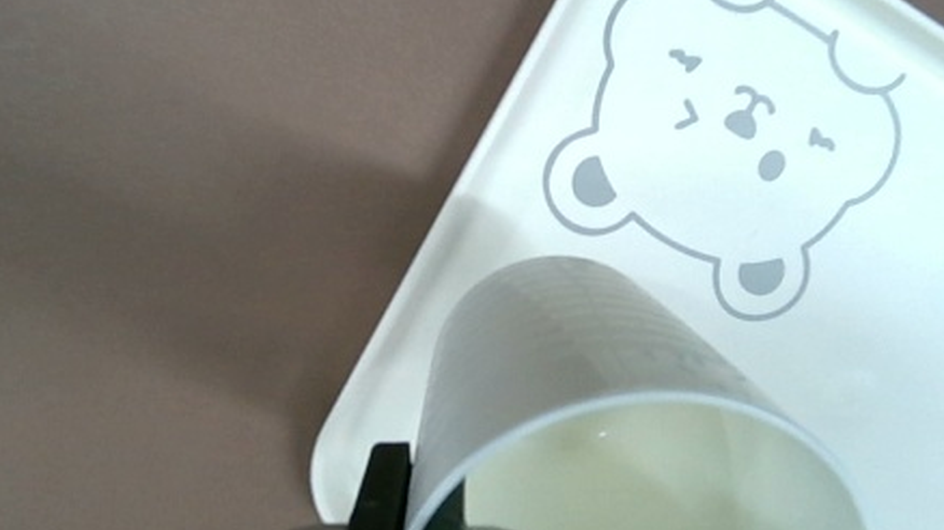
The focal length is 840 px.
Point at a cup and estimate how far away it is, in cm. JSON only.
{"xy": [598, 434], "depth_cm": 20.8}
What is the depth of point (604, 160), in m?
0.243
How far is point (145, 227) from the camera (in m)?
0.236
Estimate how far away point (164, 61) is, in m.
0.228
